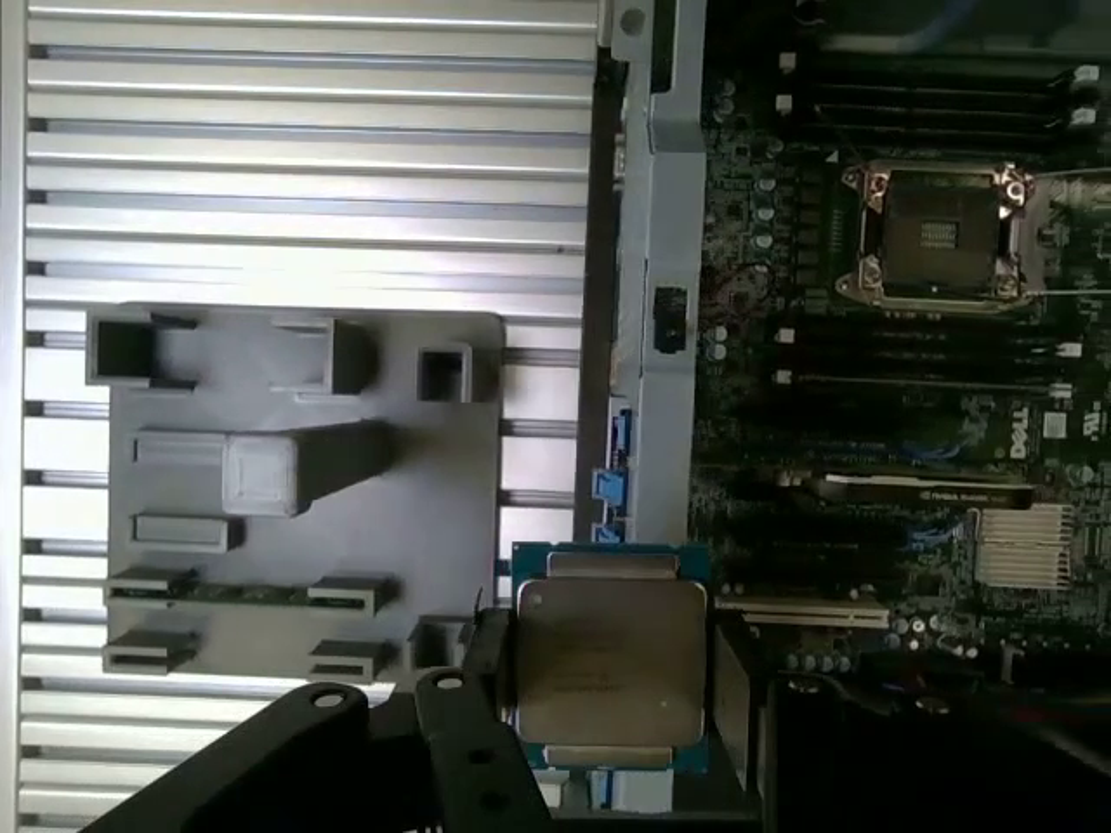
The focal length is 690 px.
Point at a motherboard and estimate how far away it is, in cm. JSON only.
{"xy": [900, 490], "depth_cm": 28.9}
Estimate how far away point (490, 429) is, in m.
0.377
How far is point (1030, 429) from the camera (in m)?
0.357
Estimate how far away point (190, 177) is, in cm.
38.1
